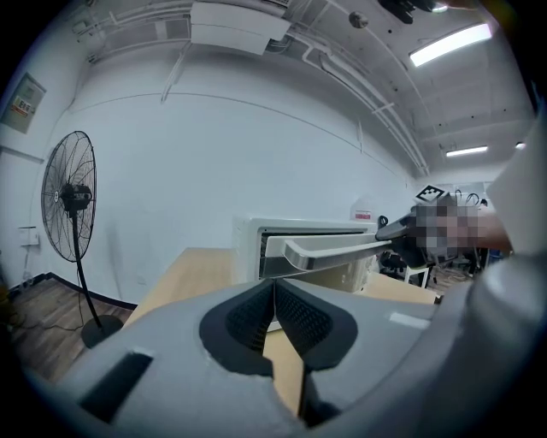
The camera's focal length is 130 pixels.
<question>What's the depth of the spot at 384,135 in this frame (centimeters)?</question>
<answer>about 209.5 cm</answer>
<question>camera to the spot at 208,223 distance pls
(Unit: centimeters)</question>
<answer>about 97.1 cm</answer>
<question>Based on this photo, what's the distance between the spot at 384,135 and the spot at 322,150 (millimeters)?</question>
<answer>about 2303 mm</answer>
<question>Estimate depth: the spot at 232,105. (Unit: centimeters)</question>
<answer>about 99.1 cm</answer>
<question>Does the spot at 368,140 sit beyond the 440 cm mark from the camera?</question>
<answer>no</answer>
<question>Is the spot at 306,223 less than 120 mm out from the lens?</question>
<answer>no</answer>
